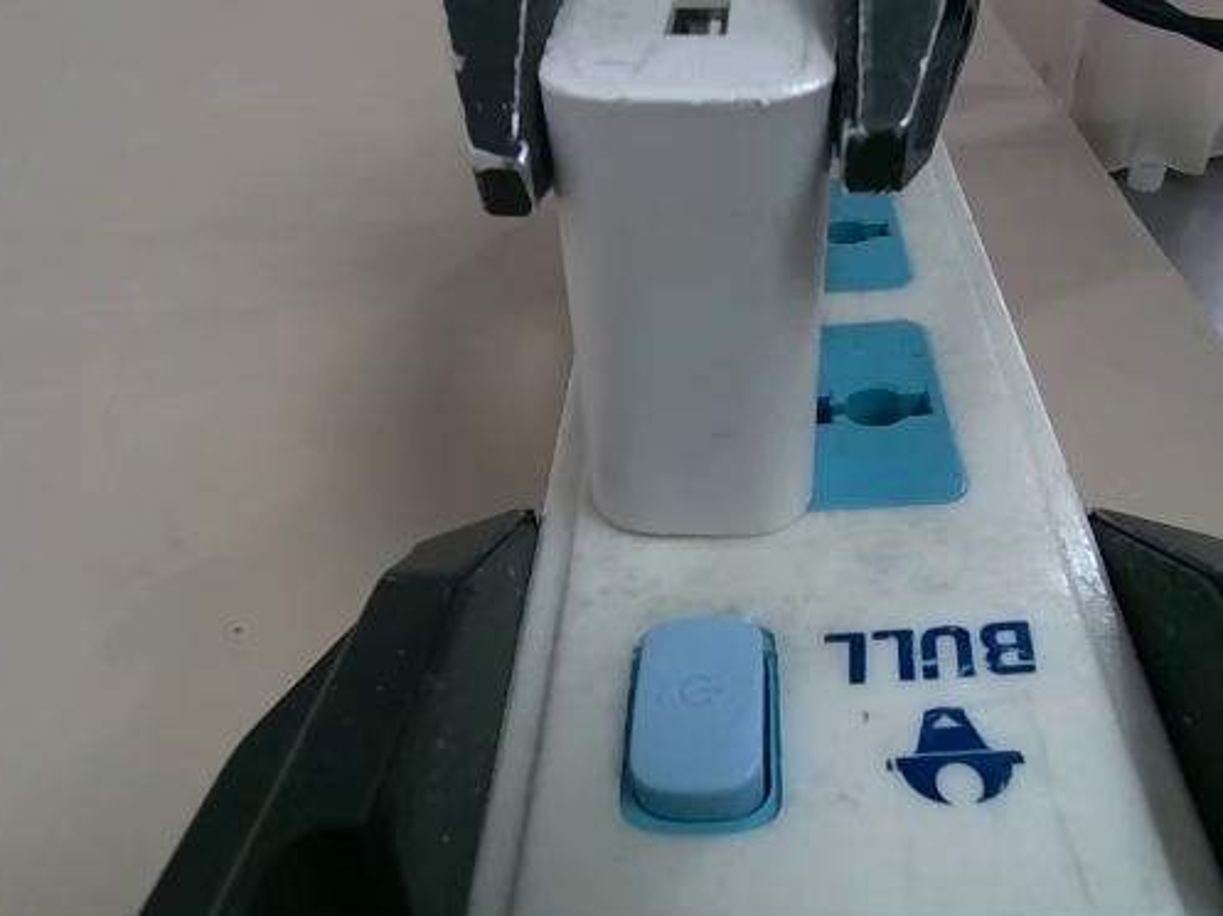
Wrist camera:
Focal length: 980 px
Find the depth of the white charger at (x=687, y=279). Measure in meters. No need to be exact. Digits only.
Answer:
0.07
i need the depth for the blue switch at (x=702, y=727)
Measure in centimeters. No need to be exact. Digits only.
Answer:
8
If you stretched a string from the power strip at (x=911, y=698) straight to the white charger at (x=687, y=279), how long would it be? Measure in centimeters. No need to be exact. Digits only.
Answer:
4
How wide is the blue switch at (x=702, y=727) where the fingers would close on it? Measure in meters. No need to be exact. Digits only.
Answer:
0.01
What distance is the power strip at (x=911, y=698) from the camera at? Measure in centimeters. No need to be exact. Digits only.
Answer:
8
